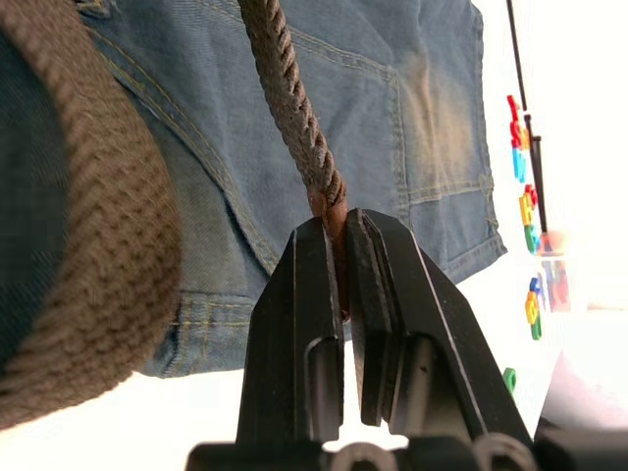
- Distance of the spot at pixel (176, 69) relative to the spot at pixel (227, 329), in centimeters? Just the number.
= 10.3
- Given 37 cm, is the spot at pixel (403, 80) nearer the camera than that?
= yes
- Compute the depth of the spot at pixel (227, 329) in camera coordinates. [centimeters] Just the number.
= 14.9
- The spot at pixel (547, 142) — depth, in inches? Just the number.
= 23.5
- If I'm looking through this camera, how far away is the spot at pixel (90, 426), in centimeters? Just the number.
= 11.2
